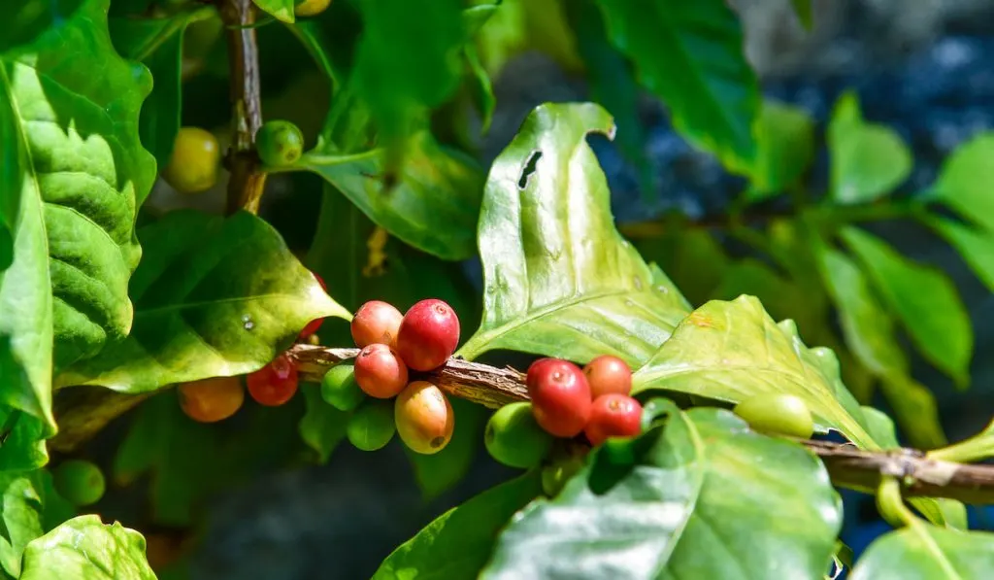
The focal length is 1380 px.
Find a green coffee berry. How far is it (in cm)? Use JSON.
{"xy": [516, 437], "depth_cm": 26.5}
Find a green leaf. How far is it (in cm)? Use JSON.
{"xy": [208, 303], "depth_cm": 30.4}
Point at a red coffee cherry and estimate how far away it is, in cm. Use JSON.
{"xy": [559, 396], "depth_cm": 25.6}
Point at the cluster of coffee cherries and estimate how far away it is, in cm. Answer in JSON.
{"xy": [564, 410], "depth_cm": 25.7}
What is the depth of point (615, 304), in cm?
31.6
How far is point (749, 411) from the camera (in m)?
0.27
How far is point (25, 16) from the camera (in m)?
0.25
